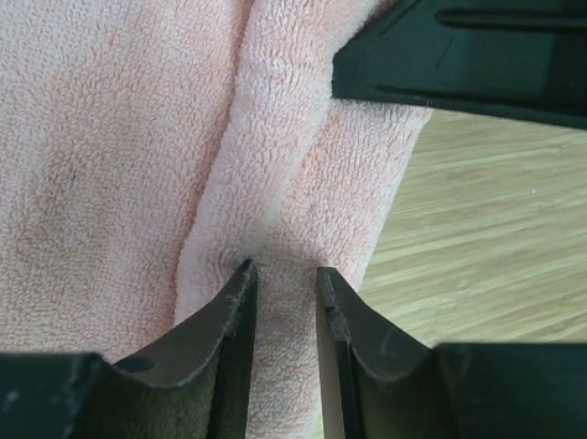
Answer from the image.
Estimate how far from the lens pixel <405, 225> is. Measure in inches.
8.0
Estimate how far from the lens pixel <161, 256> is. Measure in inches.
6.2
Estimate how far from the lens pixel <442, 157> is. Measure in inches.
8.0
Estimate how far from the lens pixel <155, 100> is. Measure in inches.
5.7
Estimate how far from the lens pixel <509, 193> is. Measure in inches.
8.9
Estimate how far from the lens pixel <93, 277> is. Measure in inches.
6.0
